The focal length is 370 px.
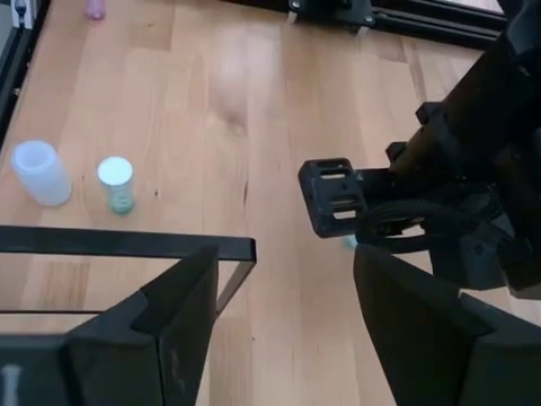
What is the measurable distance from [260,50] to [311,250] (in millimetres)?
270

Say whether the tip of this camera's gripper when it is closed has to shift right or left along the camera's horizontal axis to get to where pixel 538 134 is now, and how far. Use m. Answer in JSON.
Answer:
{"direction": "right", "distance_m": 0.114}

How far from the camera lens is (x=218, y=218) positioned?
1.171 feet

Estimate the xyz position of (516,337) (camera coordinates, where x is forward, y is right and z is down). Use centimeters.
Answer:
(6.2, 4.0, 2.2)

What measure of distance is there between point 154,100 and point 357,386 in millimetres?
349

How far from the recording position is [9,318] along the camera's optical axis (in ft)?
0.774

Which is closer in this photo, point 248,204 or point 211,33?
point 248,204

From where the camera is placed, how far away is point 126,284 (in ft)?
1.012

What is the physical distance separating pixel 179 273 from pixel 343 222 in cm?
17.3

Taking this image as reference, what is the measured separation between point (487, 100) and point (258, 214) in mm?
228

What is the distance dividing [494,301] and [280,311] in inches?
9.40

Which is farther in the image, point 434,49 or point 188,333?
point 434,49

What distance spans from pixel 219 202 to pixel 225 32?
0.799ft

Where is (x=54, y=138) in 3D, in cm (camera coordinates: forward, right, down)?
(34.8, -21.3, -6.4)

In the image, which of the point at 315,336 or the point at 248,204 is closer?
the point at 315,336

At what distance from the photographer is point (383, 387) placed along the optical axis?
1.082 feet

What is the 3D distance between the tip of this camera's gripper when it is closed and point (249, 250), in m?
0.050

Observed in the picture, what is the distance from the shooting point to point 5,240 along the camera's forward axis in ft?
0.431

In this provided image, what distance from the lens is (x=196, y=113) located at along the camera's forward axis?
40.3cm

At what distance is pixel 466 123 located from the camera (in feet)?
0.666

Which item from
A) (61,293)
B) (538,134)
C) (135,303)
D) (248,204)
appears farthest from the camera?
(248,204)

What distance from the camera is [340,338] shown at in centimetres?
33.8

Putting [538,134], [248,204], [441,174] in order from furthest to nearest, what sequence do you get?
[248,204]
[441,174]
[538,134]

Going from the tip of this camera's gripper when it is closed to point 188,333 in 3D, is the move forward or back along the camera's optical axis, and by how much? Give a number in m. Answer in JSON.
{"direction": "back", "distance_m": 0.030}

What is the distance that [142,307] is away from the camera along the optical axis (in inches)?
2.67

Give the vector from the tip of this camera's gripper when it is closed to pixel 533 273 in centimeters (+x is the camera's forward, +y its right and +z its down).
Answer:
(5.8, 11.3, 1.3)

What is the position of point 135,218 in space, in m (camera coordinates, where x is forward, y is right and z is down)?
(0.335, -0.126, 0.014)
